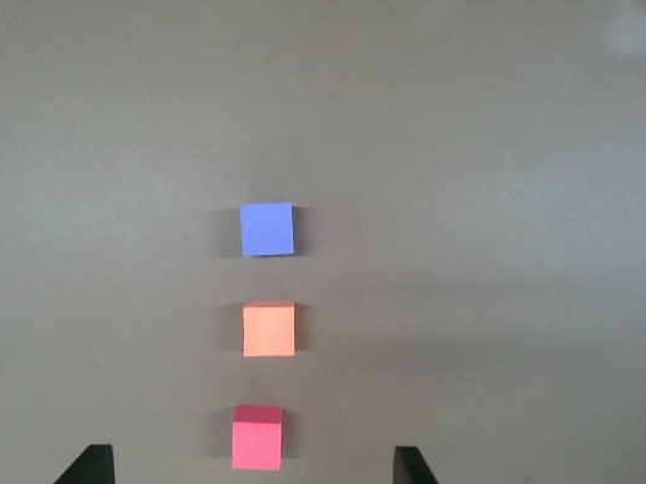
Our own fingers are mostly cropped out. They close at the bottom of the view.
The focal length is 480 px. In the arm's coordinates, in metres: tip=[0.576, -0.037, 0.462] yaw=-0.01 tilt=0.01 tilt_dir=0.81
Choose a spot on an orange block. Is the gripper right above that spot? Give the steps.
Orange block: pixel (270, 320)
Where the gripper would land: (272, 319)
Gap right in the picture ≈ -0.004 m
Gap up in the picture ≈ -0.001 m
Picture right, in the arm's axes = (cos(yaw), sin(yaw)) = (cos(-0.01), sin(-0.01)) = (1.000, -0.010)
Picture up, in the arm's axes = (-sin(yaw), cos(yaw)) = (0.010, 1.000)
Move = gap right * picture right + gap up * picture up = -0.004 * (1.000, -0.010) + (-0.001) * (0.010, 1.000) = (-0.004, -0.001) m
New position = tip + move = (0.576, -0.037) + (-0.004, -0.001) = (0.572, -0.038) m
Distance to move = sqrt((-0.004)^2 + (-0.001)^2) = 0.004 m
Lined up (within 0.02 m)? 0.004 < 0.02, so yes
